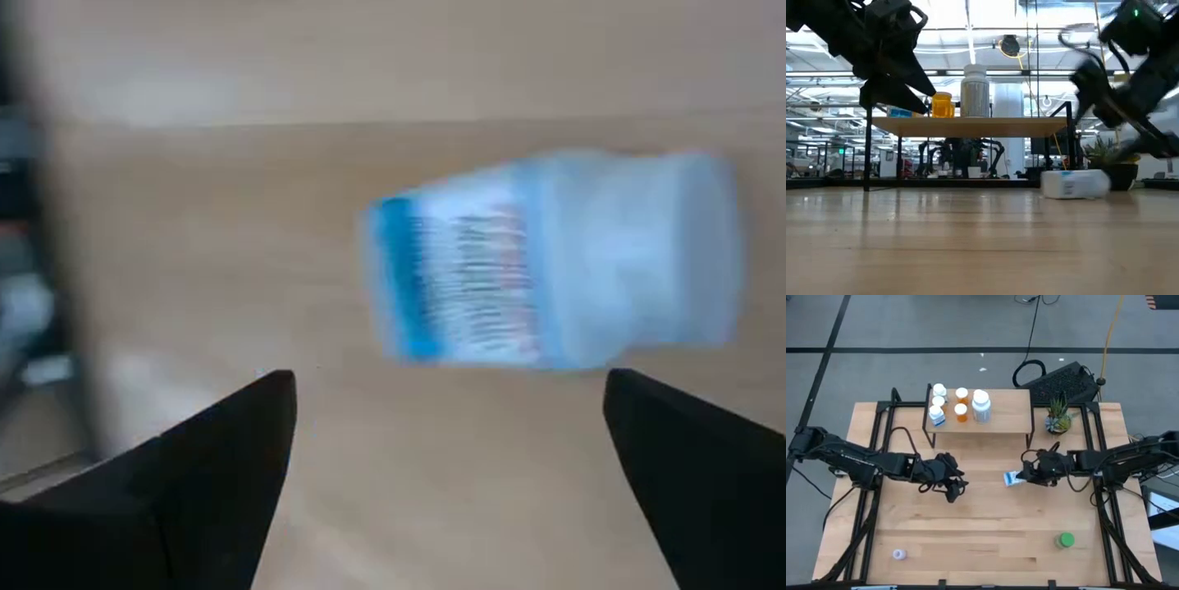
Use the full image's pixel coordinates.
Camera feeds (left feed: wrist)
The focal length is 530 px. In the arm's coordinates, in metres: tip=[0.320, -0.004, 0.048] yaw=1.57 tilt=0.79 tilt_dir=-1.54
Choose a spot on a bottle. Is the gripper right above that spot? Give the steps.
Bottle: pixel (543, 261)
Spot straight below the gripper: (523, 346)
Offset right in the picture ≈ 0.002 m
Offset up in the picture ≈ 0.022 m
Picture right, in the arm's axes = (cos(yaw), sin(yaw)) = (cos(1.57), sin(1.57)) = (0.001, 1.000)
Picture up, in the arm's axes = (-sin(yaw), cos(yaw)) = (-1.000, 0.001)
Move = offset right × picture right + offset up × picture up = 0.002 × (0.001, 1.000) + 0.022 × (-1.000, 0.001) = (-0.022, 0.002) m
Goal = tip + move = (0.320, -0.004) + (-0.022, 0.002) = (0.298, -0.002) m
Distance to move = √((-0.022)² + 0.002²) = 0.022 m
Lined up (within 0.02 m)? 0.022 ≥ 0.02, so no
